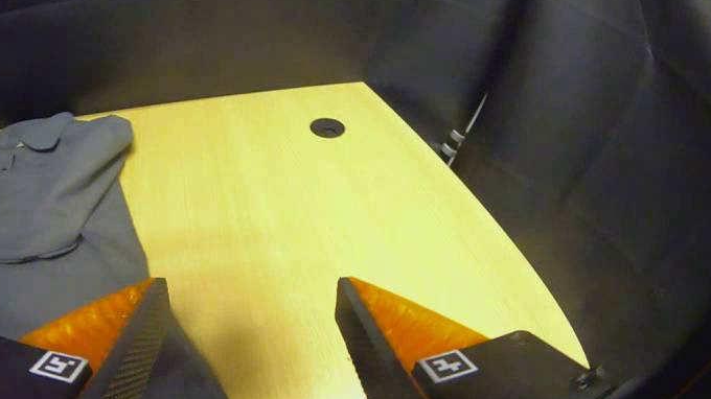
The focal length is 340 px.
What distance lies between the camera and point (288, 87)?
55.0 cm

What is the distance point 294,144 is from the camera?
451 millimetres

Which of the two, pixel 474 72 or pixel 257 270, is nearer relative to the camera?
pixel 257 270

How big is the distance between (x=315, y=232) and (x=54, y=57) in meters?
0.437

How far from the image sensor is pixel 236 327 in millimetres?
262

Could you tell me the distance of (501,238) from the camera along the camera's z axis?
0.389m

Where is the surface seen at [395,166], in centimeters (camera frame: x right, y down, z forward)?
(5.6, -4.9, 45.5)

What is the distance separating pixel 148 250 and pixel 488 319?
0.356m

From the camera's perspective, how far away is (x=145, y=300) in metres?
0.111

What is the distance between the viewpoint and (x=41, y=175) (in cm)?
28.6

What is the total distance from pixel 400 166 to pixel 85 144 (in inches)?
16.34

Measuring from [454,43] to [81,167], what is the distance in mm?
651

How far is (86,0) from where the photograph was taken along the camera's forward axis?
8.99 inches

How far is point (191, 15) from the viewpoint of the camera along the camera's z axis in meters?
0.332

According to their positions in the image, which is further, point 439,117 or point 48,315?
point 439,117

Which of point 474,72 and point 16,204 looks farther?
point 474,72

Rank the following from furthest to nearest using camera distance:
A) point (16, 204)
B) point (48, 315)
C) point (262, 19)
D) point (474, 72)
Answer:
point (474, 72) → point (262, 19) → point (16, 204) → point (48, 315)

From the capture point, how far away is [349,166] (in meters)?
0.438

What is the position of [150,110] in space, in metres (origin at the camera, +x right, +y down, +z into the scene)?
(-0.327, -0.159, 0.446)

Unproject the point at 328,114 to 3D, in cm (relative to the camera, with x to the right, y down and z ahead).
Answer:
(-4.0, -15.3, 52.0)

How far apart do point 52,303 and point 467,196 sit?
0.488 meters

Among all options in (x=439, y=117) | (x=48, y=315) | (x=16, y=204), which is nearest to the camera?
(x=48, y=315)

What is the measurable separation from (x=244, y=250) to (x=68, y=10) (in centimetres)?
39.3
